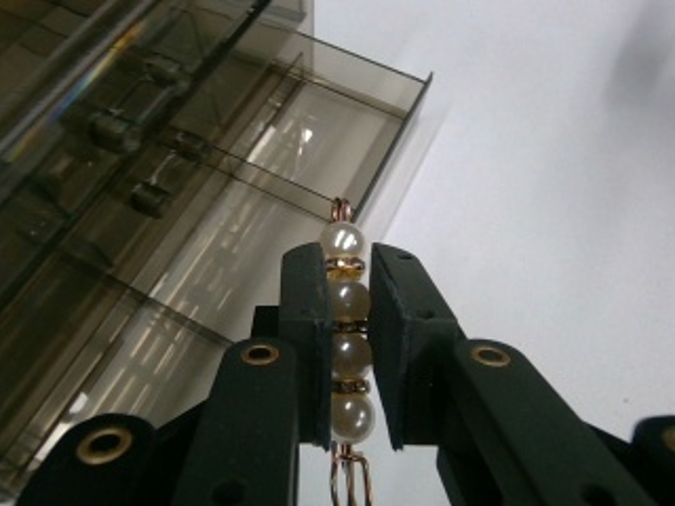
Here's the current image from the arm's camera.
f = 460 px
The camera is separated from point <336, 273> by 9.4 centimetres.
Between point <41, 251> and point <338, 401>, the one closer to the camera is point <338, 401>.
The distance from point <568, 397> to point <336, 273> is 13.8 centimetres.
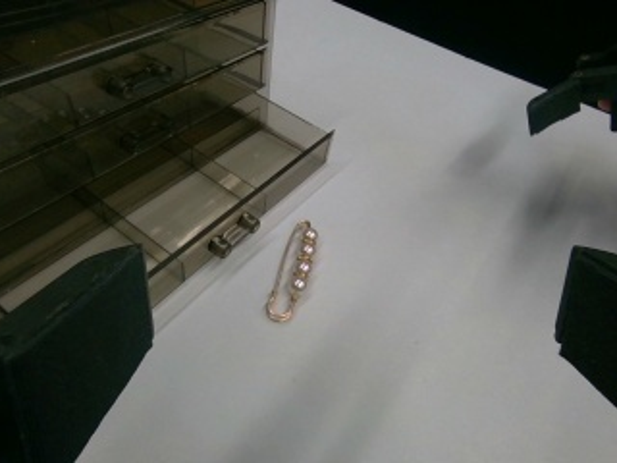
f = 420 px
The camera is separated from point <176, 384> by 20.2 centimetres.
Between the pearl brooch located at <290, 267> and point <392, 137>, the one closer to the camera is the pearl brooch located at <290, 267>.
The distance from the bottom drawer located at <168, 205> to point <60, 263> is 7.1 centimetres.
